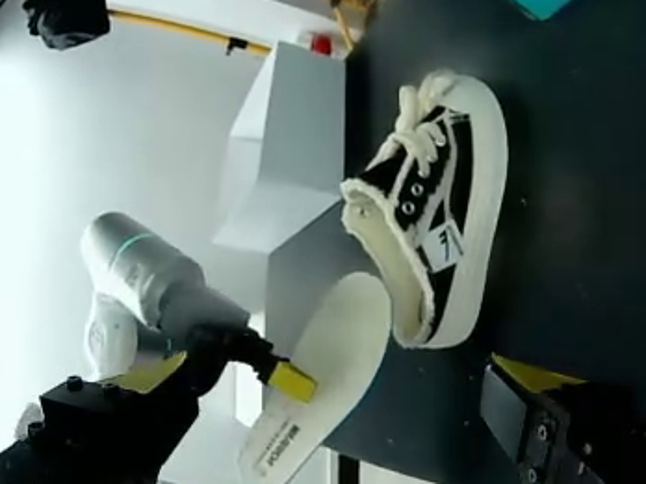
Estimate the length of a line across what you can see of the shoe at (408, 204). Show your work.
True size ≈ 13.5 cm
Endpoints: (343, 192), (496, 222)
Size in pixels = sqrt((496 - 343)^2 + (222 - 192)^2) = 156 px
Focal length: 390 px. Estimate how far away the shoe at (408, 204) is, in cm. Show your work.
Distance from the camera = focal length * true size / size in pixels = 390 * 13.5 / 156 = 33.8 cm
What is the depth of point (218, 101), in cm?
193.6
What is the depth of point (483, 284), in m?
0.322
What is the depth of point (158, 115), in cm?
176.6
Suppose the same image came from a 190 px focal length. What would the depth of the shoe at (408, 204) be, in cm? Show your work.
Distance from the camera = focal length * true size / size in pixels = 190 * 13.5 / 156 = 16.4 cm
